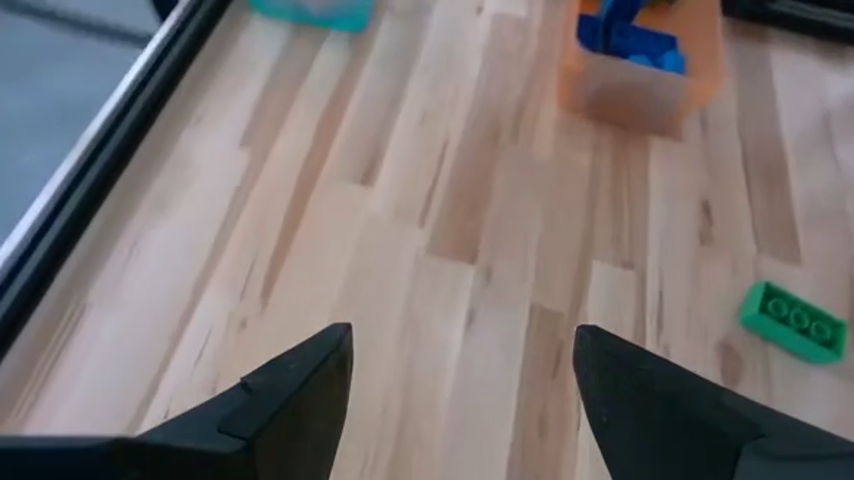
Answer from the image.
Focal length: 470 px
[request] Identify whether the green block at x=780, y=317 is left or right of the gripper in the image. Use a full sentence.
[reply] Relative to the gripper, the green block at x=780, y=317 is on the right.
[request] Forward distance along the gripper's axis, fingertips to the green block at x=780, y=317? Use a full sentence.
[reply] For the fingertips to be even with the green block at x=780, y=317, the arm must advance 0.211 meters.
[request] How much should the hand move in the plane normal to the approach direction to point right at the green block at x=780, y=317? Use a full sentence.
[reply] Aligning the claw with the green block at x=780, y=317 in the tool frame takes 0.244 meters right and 0.096 meters down.
